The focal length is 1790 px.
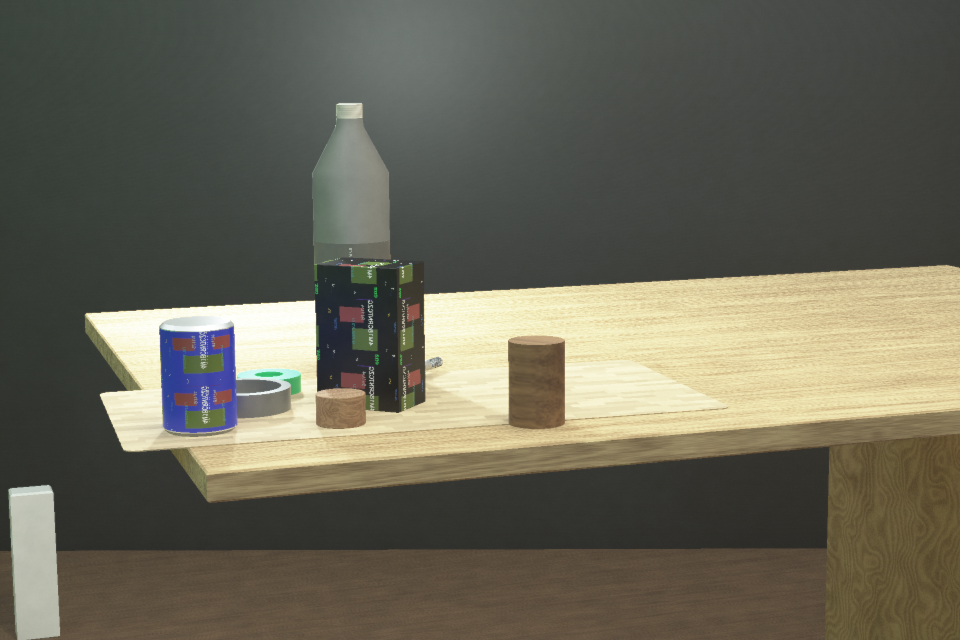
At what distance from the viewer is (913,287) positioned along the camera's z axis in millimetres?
2740

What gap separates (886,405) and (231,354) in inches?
27.01

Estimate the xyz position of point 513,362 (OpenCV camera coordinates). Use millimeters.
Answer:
(33, 42, 1780)

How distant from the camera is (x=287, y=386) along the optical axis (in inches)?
74.02

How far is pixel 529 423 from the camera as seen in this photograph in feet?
5.833

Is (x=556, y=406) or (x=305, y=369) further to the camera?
(x=305, y=369)

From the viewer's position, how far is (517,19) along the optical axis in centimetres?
411.9

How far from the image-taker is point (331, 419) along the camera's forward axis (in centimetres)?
178.5

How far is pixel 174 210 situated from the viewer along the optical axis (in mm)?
4203

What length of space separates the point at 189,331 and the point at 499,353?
1.844ft

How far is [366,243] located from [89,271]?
234.2 cm

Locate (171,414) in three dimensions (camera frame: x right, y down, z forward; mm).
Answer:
(-304, 93, 1757)

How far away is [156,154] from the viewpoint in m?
4.183

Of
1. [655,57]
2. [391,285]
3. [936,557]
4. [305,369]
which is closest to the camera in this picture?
[391,285]

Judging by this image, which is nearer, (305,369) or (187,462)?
(187,462)

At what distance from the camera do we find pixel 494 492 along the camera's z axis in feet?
14.101

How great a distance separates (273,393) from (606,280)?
242.3 centimetres
